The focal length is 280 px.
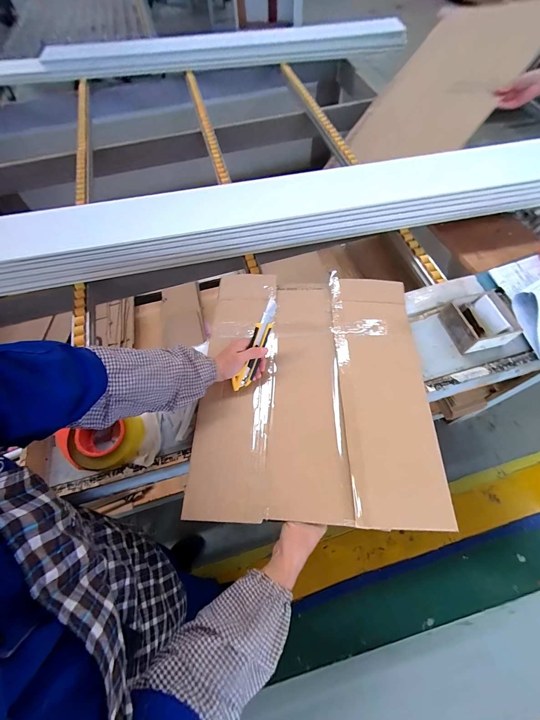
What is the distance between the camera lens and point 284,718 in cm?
76.0

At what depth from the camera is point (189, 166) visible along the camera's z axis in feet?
4.01

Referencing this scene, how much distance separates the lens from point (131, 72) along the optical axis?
1.25m

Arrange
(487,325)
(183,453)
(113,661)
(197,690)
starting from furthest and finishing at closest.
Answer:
1. (487,325)
2. (183,453)
3. (197,690)
4. (113,661)

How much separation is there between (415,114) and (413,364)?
3.811 feet

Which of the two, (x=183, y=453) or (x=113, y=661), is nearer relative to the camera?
(x=113, y=661)

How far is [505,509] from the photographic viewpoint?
1128 millimetres

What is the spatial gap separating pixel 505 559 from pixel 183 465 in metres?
1.35

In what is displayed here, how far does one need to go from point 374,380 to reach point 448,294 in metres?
0.31

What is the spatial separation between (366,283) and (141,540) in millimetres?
780

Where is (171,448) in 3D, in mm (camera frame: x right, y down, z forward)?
(-187, 168, 541)

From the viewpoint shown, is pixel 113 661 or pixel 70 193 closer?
pixel 113 661

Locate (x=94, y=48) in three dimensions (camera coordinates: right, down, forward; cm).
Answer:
(-69.8, -124.1, 113.4)

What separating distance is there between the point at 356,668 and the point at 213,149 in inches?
71.44

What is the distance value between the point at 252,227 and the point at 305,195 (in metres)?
0.25

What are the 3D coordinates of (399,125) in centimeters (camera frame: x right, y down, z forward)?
(52.2, -94.4, 114.6)

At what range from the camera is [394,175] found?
0.79 m

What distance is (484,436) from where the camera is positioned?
1283mm

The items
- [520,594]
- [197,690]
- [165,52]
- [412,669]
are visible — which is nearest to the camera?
[197,690]

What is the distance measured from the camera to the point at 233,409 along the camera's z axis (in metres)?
0.52

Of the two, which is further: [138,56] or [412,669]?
[138,56]

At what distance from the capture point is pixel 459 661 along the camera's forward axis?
2.579ft

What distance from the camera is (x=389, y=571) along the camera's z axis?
3.446 ft
